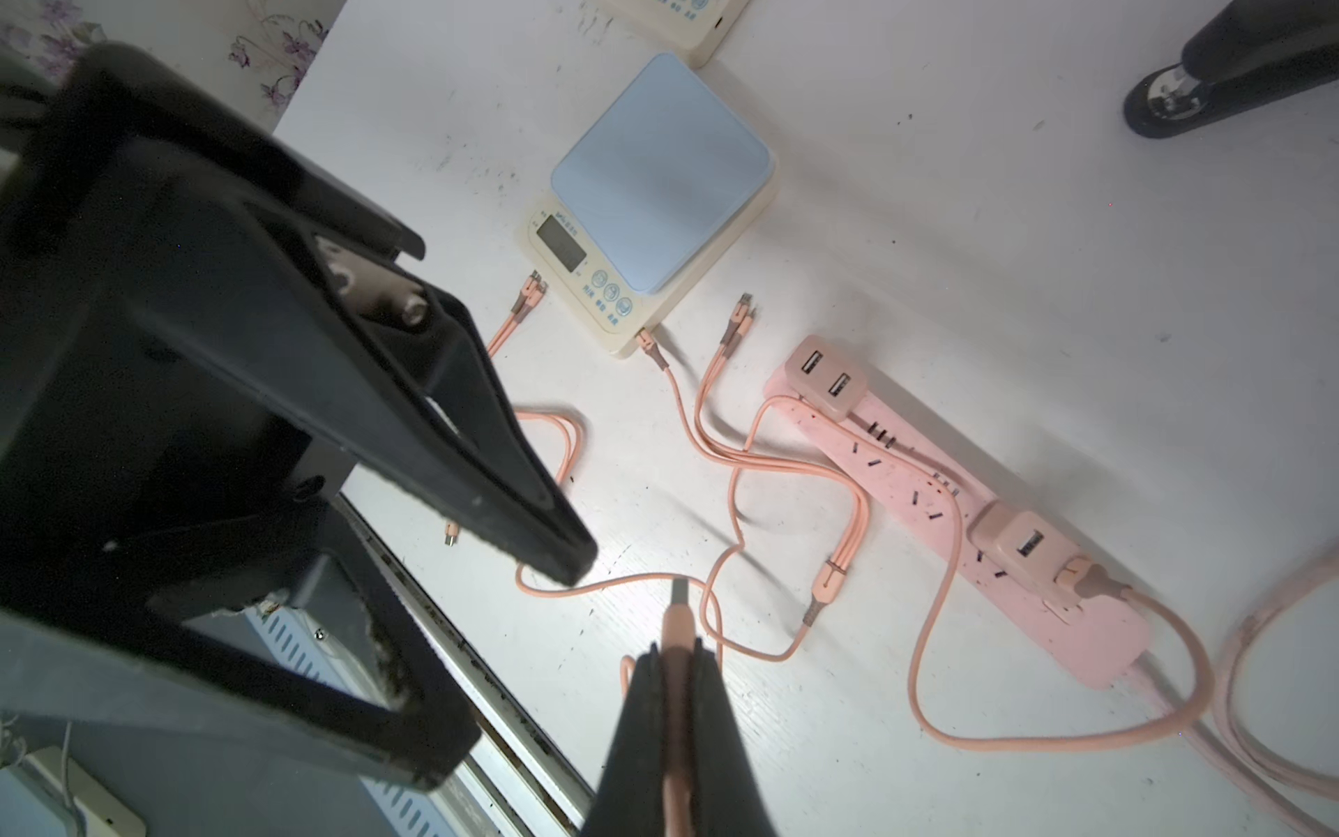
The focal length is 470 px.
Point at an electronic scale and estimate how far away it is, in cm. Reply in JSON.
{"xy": [653, 211], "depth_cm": 32.7}
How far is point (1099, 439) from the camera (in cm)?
27.2
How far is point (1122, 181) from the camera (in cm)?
28.1
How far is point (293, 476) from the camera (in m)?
0.12
